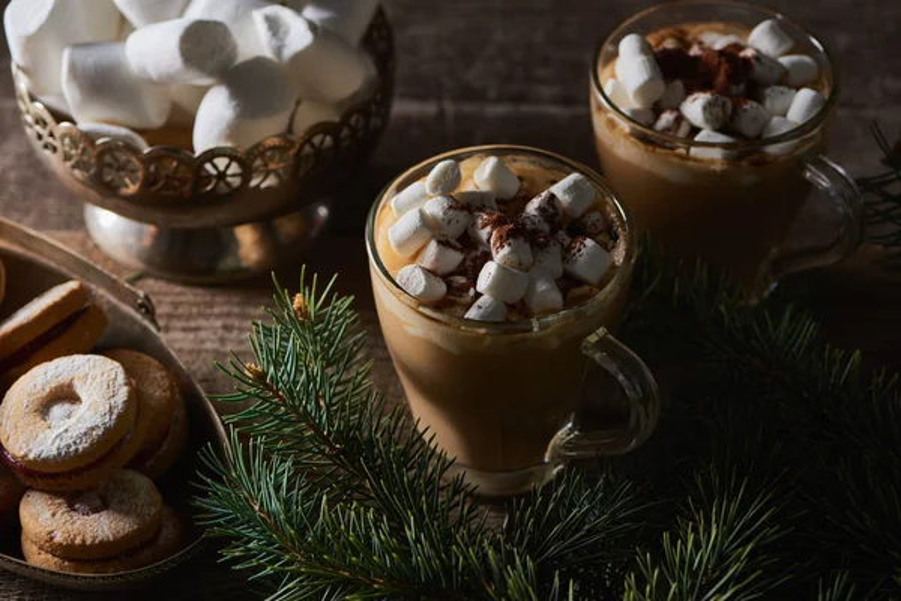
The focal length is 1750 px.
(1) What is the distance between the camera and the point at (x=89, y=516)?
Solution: 55.5 centimeters
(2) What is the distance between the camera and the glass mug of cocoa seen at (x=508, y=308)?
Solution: 54.7 centimeters
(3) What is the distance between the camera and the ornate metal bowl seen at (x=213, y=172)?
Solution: 65.6 centimeters
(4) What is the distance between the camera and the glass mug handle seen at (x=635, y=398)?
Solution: 55.6 centimeters
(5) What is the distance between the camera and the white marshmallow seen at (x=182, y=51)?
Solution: 61.7 centimeters
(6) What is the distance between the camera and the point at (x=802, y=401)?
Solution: 58.4 centimeters
